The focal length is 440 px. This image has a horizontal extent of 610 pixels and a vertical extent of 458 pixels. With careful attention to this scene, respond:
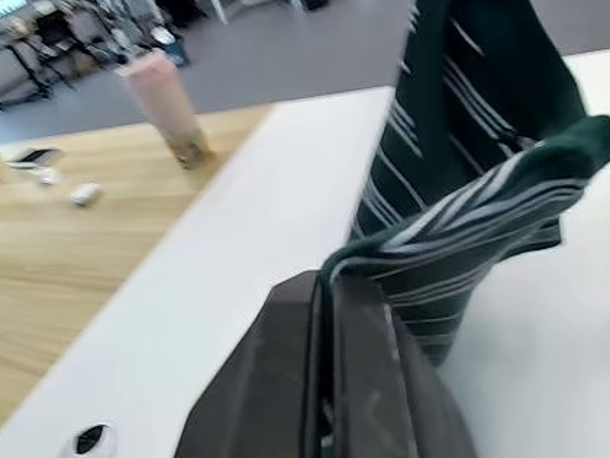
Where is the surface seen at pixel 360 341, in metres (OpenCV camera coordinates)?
(0.009, 0.017, 0.067)

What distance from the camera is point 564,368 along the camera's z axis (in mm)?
311

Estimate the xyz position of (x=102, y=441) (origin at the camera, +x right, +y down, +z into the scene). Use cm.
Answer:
(-18.0, 18.8, 39.0)

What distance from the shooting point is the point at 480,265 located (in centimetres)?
10.9

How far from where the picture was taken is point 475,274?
0.114m

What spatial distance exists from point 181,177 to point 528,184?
0.690 meters

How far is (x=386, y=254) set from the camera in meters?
0.095

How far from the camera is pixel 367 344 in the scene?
0.066m

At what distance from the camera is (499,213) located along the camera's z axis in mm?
94

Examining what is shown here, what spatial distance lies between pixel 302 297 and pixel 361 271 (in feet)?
0.069

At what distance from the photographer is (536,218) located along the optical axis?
98mm

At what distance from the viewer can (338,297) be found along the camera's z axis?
0.254 ft

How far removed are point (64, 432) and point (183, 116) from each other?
49.5 cm

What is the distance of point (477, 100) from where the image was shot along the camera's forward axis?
0.549 feet

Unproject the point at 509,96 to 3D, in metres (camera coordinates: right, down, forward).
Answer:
(0.074, -0.048, 0.157)
